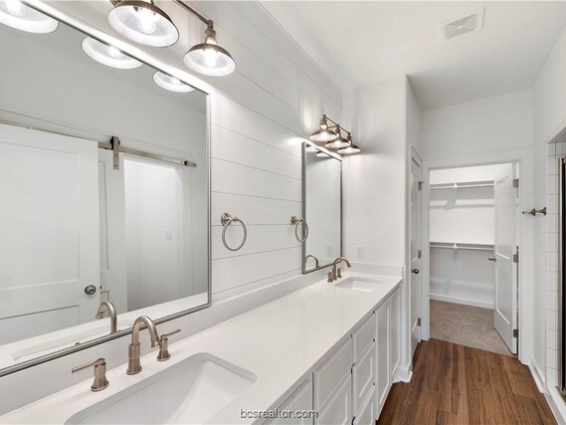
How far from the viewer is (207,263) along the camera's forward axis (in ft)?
4.53

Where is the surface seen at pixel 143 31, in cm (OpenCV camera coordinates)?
(-51, -66, 101)

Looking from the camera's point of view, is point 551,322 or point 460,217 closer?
point 551,322

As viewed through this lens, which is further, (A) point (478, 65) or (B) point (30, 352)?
(A) point (478, 65)

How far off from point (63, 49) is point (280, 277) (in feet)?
5.17

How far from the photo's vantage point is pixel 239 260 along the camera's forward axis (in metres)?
1.57

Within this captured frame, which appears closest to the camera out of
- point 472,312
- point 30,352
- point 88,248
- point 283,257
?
point 30,352

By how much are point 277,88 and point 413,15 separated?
0.98 metres

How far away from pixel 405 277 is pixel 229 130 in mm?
1961

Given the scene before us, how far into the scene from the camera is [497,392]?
2.32 meters

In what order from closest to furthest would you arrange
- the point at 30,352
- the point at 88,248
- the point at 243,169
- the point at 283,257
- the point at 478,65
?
the point at 30,352, the point at 88,248, the point at 243,169, the point at 283,257, the point at 478,65

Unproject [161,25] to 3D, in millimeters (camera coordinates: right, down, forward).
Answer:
(-442, -680, 1009)

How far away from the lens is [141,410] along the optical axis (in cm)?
93

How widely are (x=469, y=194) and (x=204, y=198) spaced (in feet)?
14.5

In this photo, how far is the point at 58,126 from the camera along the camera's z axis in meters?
0.91

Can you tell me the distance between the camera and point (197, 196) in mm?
1356

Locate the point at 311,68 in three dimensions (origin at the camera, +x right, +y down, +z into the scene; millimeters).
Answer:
(232, -1173, 2278)

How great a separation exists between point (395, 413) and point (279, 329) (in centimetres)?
144

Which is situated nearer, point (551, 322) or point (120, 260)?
point (120, 260)

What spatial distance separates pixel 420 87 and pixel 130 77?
2.67m

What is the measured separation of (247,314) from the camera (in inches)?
61.7

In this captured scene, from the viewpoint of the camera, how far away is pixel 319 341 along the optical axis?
122 centimetres

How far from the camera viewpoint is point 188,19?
127 cm
